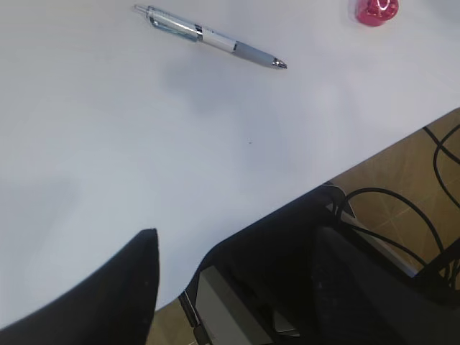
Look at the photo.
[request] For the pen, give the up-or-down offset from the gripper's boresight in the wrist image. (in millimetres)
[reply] up 76
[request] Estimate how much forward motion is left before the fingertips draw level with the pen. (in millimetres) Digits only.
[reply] 243
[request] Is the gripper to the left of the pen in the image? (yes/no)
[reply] No.
